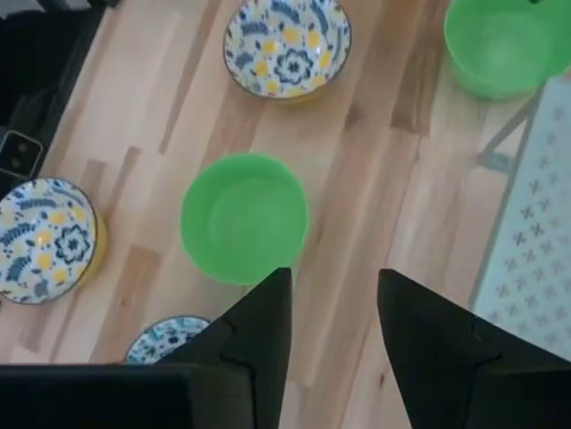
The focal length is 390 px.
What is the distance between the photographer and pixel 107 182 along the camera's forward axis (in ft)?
1.402

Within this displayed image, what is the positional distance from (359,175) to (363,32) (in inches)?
6.11

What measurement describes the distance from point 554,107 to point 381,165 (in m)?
0.165

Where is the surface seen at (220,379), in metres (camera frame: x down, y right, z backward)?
(0.019, -0.007, -0.044)

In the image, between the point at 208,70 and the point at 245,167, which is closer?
the point at 245,167

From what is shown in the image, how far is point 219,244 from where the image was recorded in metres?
0.389

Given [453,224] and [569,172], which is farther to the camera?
[453,224]

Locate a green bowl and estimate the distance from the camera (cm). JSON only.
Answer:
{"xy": [243, 219], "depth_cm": 39.0}

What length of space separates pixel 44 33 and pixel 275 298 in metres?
0.543

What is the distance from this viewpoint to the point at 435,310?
0.077 metres

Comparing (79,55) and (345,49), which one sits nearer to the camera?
(345,49)

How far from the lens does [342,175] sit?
1.253ft

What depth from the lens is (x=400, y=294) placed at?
8.7 centimetres

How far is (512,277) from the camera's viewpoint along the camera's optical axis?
0.215 m

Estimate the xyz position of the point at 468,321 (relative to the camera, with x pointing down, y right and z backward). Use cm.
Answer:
(2.0, 3.5, -7.2)

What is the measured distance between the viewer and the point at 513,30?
1.224 feet

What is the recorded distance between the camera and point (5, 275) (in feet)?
1.235

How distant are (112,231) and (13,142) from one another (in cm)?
13.3
